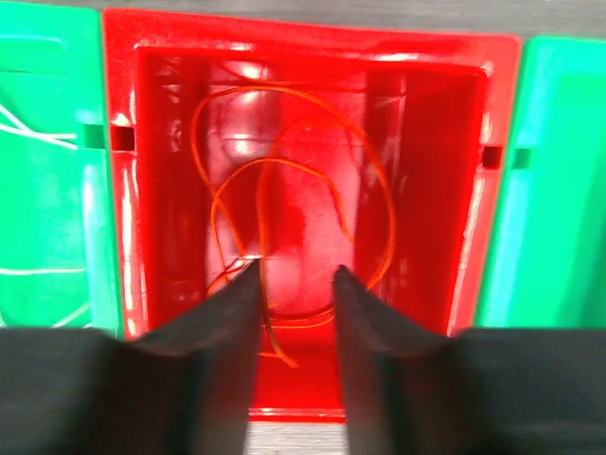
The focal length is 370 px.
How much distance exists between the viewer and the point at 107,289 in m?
0.121

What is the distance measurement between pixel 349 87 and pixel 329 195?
5.4 centimetres

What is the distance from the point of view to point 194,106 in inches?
6.46

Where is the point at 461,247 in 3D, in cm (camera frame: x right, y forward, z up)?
(5.3, 12.4, -0.7)

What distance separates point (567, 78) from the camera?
10.9 cm

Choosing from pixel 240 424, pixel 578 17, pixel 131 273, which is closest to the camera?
pixel 240 424

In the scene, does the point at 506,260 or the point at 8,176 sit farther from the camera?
the point at 8,176

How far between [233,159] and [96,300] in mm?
93

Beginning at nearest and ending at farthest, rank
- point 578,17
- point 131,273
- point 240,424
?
point 240,424 → point 131,273 → point 578,17

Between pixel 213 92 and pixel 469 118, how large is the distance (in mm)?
115

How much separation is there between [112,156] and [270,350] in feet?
0.456

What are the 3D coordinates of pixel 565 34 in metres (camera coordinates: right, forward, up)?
(0.129, 0.181, 0.095)

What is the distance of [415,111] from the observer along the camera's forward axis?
0.165 metres

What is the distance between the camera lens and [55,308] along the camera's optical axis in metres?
0.202

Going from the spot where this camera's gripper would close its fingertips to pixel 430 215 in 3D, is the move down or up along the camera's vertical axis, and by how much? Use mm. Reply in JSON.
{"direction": "up", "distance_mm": 23}

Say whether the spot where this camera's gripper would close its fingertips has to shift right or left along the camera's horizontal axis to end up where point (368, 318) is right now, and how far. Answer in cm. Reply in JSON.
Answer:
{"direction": "right", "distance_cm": 1.8}

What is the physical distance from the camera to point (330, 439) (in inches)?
9.26

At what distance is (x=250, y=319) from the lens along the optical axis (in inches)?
4.09

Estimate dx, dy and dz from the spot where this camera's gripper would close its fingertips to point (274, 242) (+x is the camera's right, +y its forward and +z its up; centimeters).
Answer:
(-1.3, 4.9, 1.0)

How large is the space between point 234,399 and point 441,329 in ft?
0.271

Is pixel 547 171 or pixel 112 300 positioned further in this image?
pixel 547 171

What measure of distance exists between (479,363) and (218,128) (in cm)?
17.0

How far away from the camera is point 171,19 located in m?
0.101

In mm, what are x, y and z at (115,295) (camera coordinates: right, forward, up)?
(-62, 121, -22)

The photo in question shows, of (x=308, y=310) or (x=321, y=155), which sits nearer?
(x=321, y=155)

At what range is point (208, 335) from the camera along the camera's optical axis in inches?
3.03

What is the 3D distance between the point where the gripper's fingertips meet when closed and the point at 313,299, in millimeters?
63
